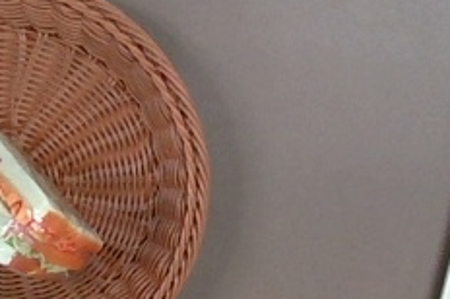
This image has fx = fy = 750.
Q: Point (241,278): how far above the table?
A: 0.0 centimeters
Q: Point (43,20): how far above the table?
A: 2.4 centimeters
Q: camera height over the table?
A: 55.4 centimeters
